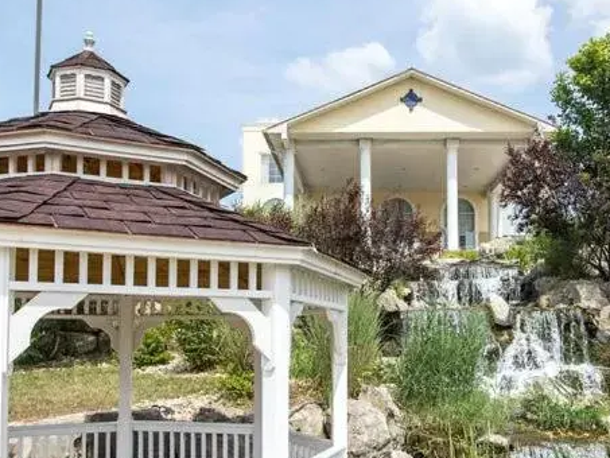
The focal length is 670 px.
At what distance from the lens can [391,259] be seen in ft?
45.5

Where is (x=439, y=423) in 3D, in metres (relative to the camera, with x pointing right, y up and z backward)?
(1.76, -2.53, -8.39)

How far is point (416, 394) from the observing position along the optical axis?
29.9 feet

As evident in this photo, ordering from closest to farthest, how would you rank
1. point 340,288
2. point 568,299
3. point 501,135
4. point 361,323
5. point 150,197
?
point 150,197 < point 340,288 < point 361,323 < point 568,299 < point 501,135

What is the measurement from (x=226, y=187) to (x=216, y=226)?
2.61m

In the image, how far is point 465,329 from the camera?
9.89 m

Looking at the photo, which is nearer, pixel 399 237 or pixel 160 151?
pixel 160 151

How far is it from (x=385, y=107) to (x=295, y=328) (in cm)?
1282

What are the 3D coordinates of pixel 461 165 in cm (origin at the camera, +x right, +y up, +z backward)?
(561, 221, -2405)

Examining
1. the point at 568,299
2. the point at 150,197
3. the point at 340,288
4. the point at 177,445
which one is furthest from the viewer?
the point at 568,299

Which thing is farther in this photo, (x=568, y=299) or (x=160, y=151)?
(x=568, y=299)

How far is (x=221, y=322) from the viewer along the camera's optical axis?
1116 centimetres

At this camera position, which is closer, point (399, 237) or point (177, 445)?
point (177, 445)

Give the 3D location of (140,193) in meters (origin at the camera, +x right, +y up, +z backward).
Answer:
(-1.13, 0.23, -4.82)

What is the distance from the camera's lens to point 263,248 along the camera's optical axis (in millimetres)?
4174

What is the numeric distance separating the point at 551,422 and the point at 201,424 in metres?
5.01

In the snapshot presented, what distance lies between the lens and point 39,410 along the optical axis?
905cm

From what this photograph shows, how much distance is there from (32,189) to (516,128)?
19.1 meters

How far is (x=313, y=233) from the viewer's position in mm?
13425

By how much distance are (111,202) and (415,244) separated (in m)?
10.5

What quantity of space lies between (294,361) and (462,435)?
2.51 m

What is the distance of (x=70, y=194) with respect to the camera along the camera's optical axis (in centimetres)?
432

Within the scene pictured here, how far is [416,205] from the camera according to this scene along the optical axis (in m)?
28.0
